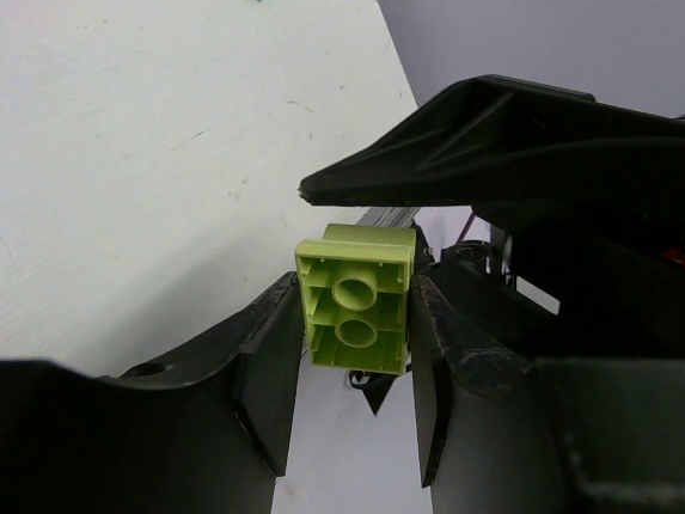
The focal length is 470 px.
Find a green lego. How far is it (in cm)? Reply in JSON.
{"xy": [354, 271], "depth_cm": 13.4}
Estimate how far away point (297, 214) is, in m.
0.436
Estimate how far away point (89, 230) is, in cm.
28.7
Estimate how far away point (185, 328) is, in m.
0.333
